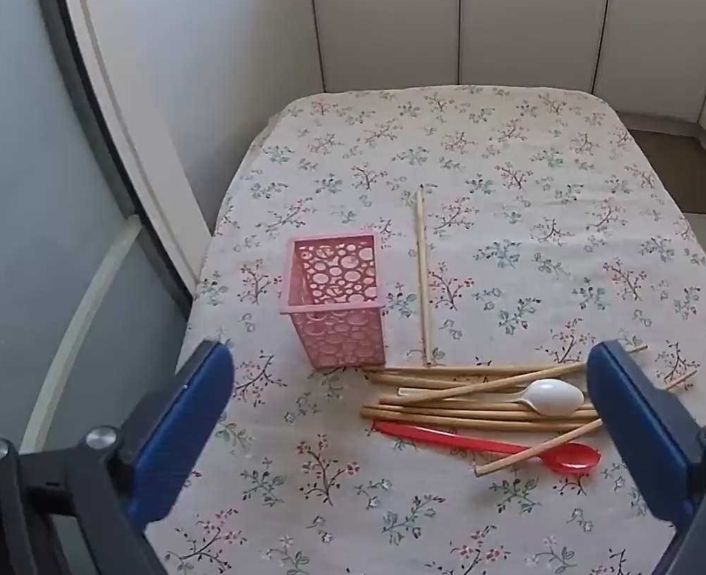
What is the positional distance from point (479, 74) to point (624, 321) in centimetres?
91.7

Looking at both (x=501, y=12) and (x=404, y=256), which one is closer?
(x=404, y=256)

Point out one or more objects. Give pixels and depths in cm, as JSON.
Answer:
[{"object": "white plastic spoon", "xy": [551, 397], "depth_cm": 32.7}, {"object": "red plastic spoon", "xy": [498, 445], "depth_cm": 32.1}]

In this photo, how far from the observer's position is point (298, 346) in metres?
0.41

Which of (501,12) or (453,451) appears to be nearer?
(453,451)

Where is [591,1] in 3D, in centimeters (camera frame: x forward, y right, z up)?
(79.8, 59.6, 71.5)

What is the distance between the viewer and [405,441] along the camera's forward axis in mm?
342

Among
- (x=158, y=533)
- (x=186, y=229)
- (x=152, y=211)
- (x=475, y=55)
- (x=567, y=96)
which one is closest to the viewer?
(x=158, y=533)

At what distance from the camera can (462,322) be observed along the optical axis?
1.330 ft

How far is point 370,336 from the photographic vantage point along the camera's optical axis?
0.35 metres

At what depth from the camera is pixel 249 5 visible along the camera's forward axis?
0.68m

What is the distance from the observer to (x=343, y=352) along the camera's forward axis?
1.214ft

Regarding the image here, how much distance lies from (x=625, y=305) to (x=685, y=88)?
1.04 metres

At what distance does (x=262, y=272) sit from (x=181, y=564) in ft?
1.02

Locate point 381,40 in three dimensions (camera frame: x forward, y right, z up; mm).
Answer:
(1027, 62, 658)

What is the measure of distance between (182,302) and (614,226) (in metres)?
0.51

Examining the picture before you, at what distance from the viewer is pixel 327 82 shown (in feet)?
3.81

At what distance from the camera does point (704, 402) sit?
300mm
